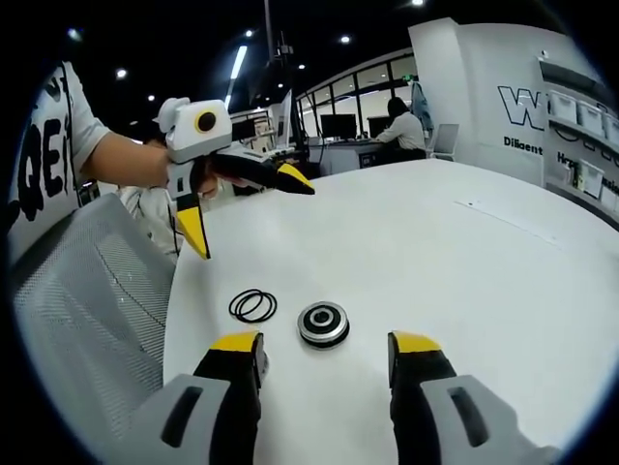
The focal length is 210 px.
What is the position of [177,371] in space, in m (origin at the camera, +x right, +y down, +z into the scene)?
(-0.139, 0.129, 0.131)

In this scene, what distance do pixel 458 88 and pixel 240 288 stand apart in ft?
8.674

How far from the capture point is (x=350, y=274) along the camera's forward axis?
23.9 cm

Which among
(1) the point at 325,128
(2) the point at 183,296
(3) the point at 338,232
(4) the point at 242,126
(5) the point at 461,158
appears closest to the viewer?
(2) the point at 183,296

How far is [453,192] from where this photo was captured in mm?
452

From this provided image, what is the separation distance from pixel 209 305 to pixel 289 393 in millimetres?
151

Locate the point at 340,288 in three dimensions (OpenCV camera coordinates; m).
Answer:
(0.023, 0.055, 0.221)

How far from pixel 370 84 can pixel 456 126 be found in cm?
245.1

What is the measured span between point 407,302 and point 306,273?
12.6cm

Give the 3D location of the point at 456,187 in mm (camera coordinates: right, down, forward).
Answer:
(395, -148, 488)

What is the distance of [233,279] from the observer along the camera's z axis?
259mm

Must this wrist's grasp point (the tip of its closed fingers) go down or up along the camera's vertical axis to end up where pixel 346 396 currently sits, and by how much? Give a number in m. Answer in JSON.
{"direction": "down", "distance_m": 0.052}

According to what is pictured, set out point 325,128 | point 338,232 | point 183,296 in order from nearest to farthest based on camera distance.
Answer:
point 183,296, point 338,232, point 325,128

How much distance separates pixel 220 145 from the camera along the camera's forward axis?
0.210m

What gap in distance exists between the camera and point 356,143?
2105 millimetres

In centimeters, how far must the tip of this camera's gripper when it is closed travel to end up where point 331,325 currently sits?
3.5

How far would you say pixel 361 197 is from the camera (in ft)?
1.580

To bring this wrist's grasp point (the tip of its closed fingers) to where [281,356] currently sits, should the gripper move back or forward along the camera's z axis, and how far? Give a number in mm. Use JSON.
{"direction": "forward", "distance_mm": 28}

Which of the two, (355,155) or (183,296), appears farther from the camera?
(355,155)

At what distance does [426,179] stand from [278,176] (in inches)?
21.06

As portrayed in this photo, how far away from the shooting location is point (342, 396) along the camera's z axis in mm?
115

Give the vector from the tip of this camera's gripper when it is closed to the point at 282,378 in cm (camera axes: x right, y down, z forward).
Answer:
(-3.3, 4.9, 0.9)

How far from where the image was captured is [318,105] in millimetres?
4314

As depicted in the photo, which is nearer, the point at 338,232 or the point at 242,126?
the point at 338,232

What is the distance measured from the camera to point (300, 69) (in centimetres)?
323.9

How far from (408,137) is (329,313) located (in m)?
2.147
